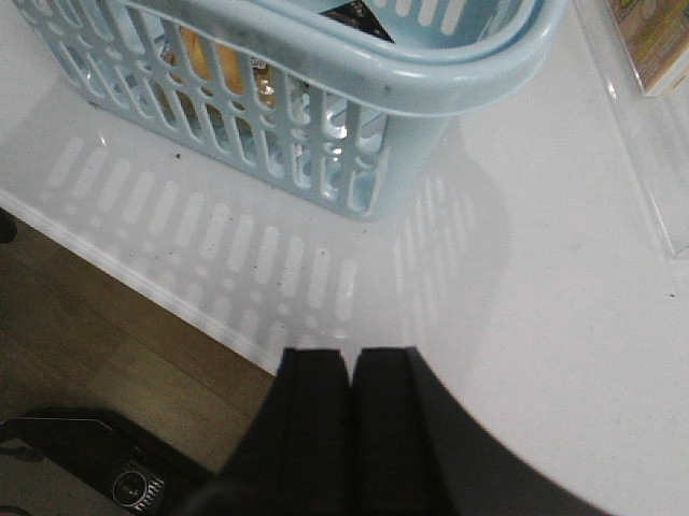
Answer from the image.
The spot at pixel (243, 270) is 0.0 centimeters above the table.
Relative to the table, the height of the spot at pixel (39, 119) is 0.0 centimeters.
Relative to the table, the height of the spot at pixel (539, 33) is 18.6 centimeters.
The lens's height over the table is 33.1 centimeters.
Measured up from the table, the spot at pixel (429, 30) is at 2.6 centimeters.
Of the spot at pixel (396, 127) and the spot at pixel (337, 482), the spot at pixel (396, 127) is lower.
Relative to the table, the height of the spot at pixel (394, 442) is 24.3 centimeters.
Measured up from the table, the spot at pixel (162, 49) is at 10.7 centimeters.
